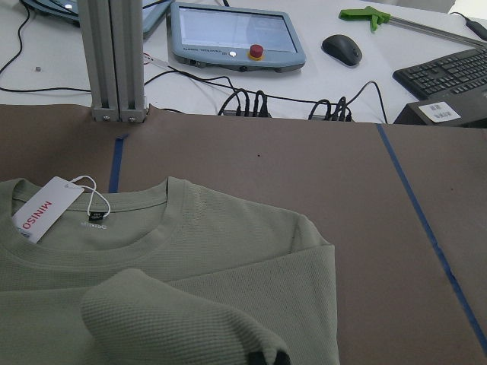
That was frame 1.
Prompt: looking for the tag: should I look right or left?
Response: Left

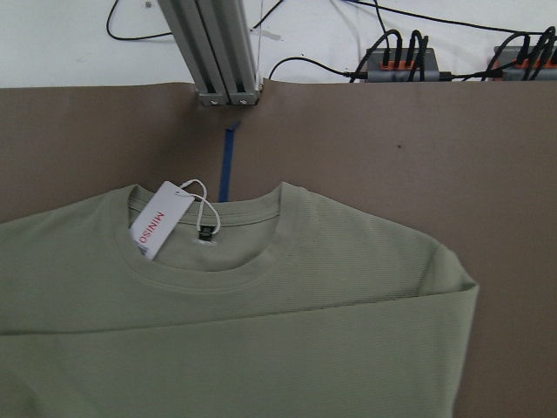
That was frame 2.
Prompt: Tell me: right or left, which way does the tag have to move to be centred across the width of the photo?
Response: Right

